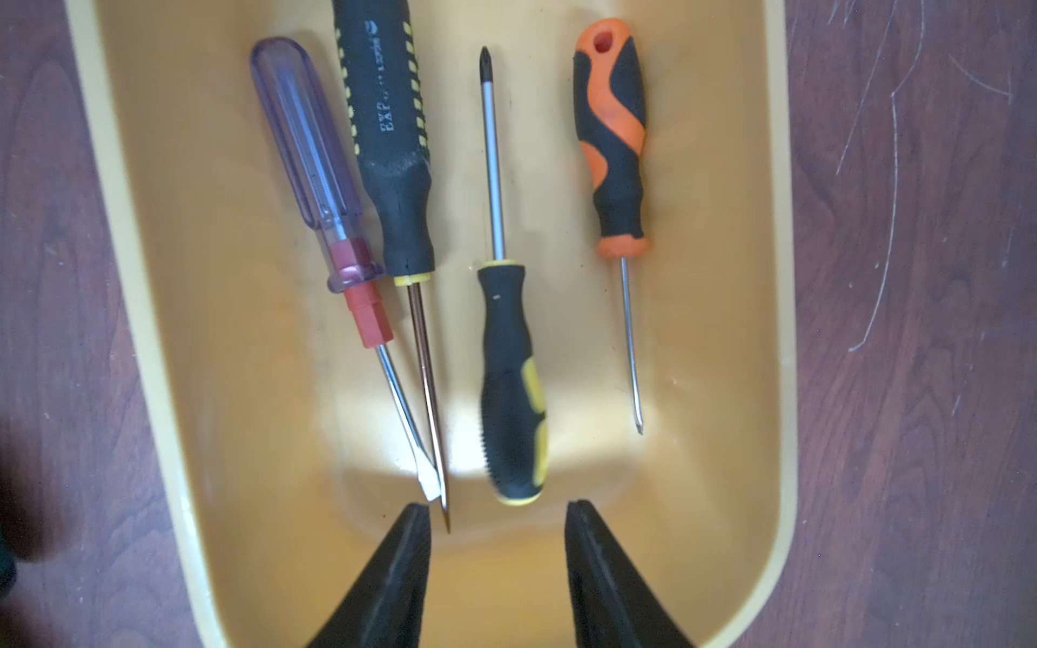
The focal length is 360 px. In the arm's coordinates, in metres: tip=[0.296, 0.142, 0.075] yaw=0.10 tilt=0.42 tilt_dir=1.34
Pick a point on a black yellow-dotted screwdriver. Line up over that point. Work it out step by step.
Black yellow-dotted screwdriver: pixel (513, 395)
Going straight down, the gripper lands at: (490, 465)
Offset right in the picture ≈ 0.007 m
Offset up in the picture ≈ 0.023 m
Picture right, in the arm's axes = (cos(yaw), sin(yaw)) = (cos(0.10), sin(0.10)) = (0.995, 0.100)
Picture up, in the arm's axes = (-sin(yaw), cos(yaw)) = (-0.100, 0.995)
Move = offset right × picture right + offset up × picture up = 0.007 × (0.995, 0.100) + 0.023 × (-0.100, 0.995) = (0.005, 0.024) m
Goal = tip + move = (0.296, 0.142) + (0.005, 0.024) = (0.301, 0.166) m
Distance to move = √(0.005² + 0.024²) = 0.025 m
Lined up before moving (within 0.02 m)? 0.025 ≥ 0.02, so no
